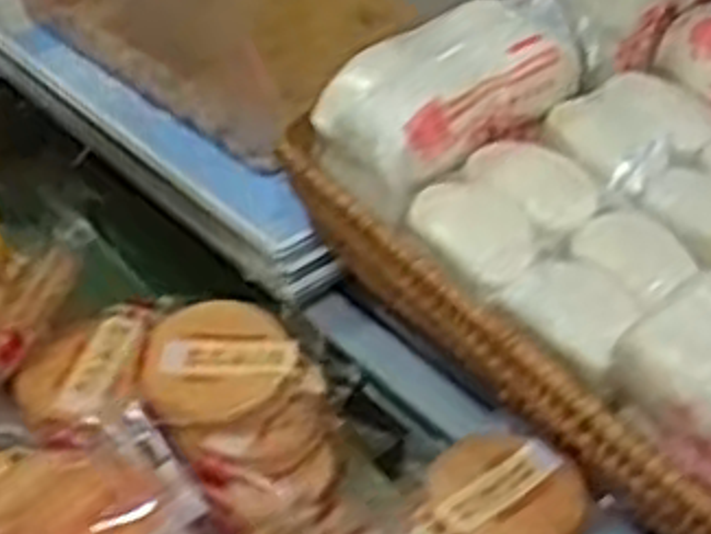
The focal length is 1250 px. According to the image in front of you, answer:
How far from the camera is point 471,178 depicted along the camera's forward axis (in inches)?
27.06

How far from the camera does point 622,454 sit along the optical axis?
1.897 ft

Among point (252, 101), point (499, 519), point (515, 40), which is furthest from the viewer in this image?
point (252, 101)

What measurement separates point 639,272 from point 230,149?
30.6cm

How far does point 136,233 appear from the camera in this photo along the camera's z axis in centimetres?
92.7

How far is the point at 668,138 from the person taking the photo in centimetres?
71.2

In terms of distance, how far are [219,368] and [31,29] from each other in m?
0.37

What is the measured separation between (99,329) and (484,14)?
0.933 feet

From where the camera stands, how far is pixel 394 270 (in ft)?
2.17

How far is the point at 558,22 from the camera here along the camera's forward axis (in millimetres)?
738

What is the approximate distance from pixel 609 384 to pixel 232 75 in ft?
1.16

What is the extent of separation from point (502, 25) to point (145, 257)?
340 mm

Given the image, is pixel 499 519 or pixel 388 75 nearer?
pixel 499 519

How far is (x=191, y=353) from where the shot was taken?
676 millimetres

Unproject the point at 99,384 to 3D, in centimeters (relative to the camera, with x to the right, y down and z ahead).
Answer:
(-13.5, 6.3, 68.0)

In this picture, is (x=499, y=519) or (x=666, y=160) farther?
(x=666, y=160)

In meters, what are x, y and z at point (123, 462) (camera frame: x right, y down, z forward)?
(-0.113, 0.097, 0.624)

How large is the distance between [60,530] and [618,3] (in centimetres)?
44.3

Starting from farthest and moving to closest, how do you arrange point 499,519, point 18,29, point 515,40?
point 18,29 > point 515,40 > point 499,519

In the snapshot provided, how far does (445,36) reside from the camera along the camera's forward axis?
0.72 metres

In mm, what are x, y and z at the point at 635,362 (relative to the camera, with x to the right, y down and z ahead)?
(134, 45, 586)

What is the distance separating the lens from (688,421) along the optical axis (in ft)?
1.85

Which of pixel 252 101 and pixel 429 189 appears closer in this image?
pixel 429 189
